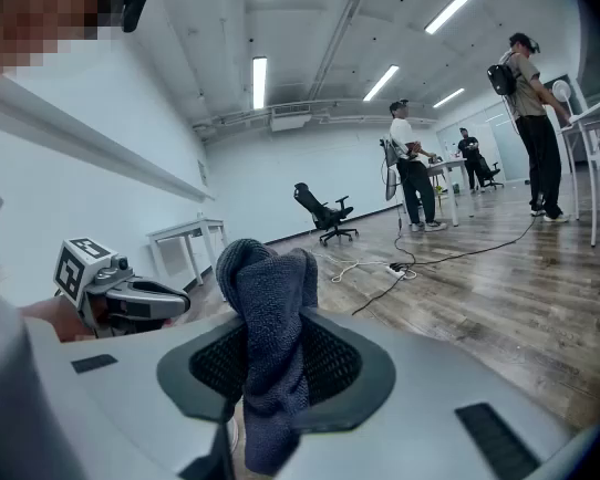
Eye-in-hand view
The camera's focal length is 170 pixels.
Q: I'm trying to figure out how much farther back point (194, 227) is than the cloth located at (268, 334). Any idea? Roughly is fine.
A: roughly 4 feet
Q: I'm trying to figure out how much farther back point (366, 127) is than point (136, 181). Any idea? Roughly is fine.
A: roughly 11 feet
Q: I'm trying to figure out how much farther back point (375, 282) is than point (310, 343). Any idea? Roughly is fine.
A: roughly 4 feet
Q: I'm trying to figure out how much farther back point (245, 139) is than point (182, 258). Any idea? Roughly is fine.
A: roughly 6 feet
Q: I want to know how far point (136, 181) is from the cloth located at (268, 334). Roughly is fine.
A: roughly 6 feet
